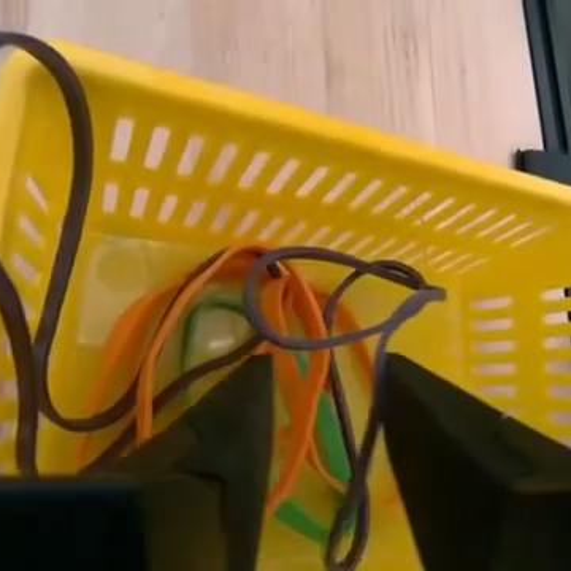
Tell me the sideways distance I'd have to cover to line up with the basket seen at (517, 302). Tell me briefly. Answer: 2.5 in right or so.
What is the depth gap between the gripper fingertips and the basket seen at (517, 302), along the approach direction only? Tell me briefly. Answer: 2.0 in from the fingertips.
